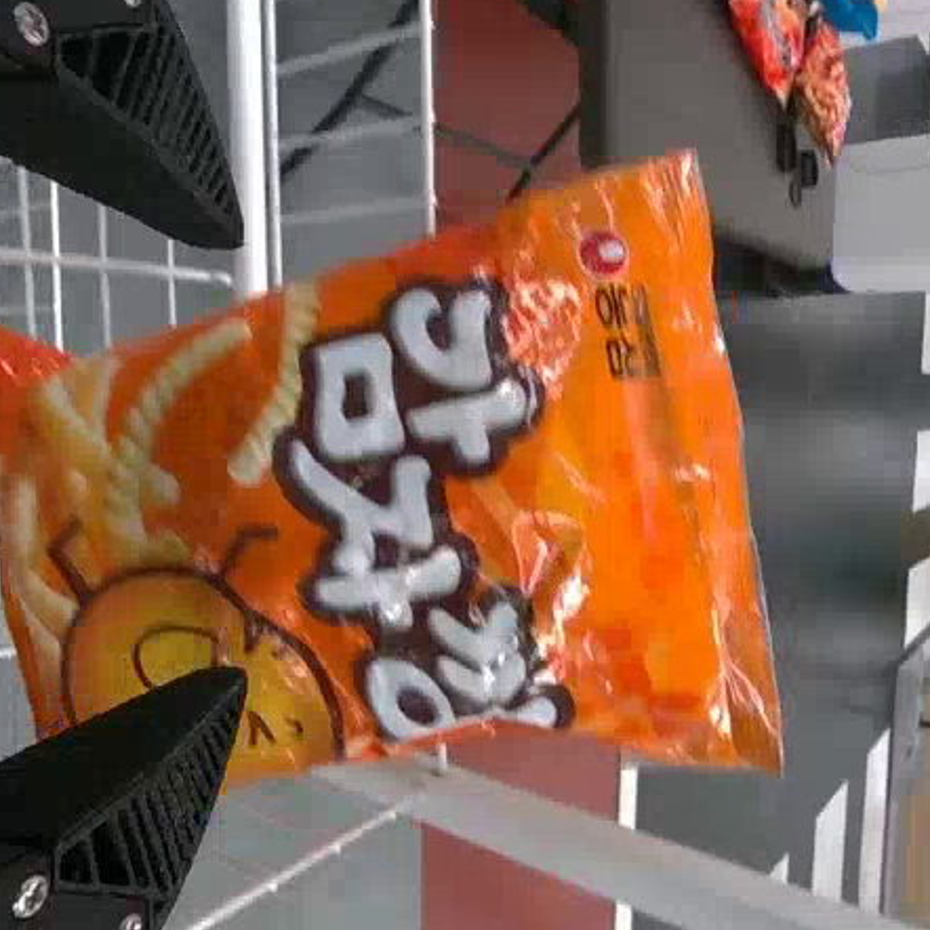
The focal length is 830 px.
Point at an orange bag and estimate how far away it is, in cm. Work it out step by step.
Position in the image: (585, 524)
Opposite edges: (0, 579), (743, 460)
Size in pixels = √((743 - 0)² + (579 - 460)²) = 752 px
Physical size ≈ 20.8 cm
Distance = focal length · physical size / size in pixels = 830 · 20.8 / 752 = 23.0 cm
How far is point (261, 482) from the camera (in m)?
0.214
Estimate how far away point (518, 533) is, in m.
0.211
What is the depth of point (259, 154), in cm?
32.2
